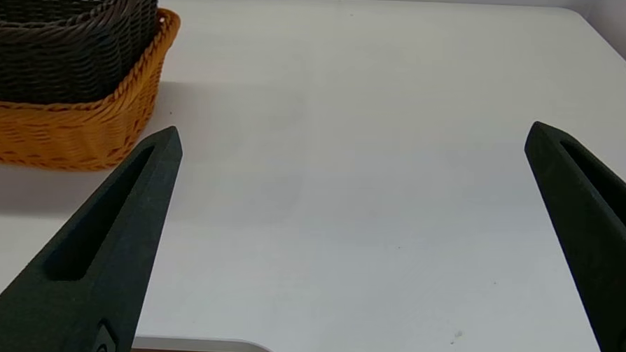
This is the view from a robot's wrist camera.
**Question:** The spot at (377, 262) or the spot at (485, 131): which one is farther away from the camera?
1) the spot at (485, 131)
2) the spot at (377, 262)
**Answer:** 1

**Question:** Please identify which of the spot at (583, 65) and the spot at (164, 259) is nearest the camera.
1) the spot at (164, 259)
2) the spot at (583, 65)
**Answer:** 1

**Question:** Between the spot at (183, 204) and the spot at (261, 148), how much farther out is the latter?
1) 8 millimeters
2) 15 millimeters
3) 29 millimeters
4) 56 millimeters
**Answer:** 4

**Question:** Estimate how far the spot at (261, 148) lies from the spot at (377, 262) in the physical scene.
1) 40 millimeters
2) 98 millimeters
3) 154 millimeters
4) 63 millimeters
**Answer:** 3

**Question:** Distance, the spot at (183, 204) to the spot at (164, 305)?
1) 89 millimeters
2) 166 millimeters
**Answer:** 1

